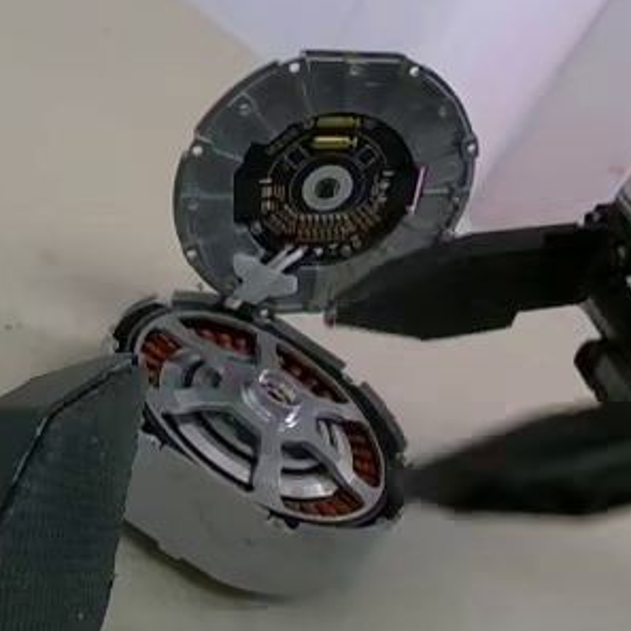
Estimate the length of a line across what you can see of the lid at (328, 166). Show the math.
Real span ≈ 8.2 cm
Edge pixels: (184, 255), (451, 91)
Span in the image = √((451 - 184)² + (255 - 91)²) = 313 px
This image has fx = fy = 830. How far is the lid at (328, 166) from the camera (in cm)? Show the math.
Depth = focal length × real span / span in the image = 830 × 8.2 / 313 = 21.7 cm
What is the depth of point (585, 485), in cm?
16.2
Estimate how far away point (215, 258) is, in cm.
22.8
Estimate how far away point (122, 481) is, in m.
0.098
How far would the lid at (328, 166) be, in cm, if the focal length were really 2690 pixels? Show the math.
Depth = focal length × real span / span in the image = 2690 × 8.2 / 313 = 70.5 cm
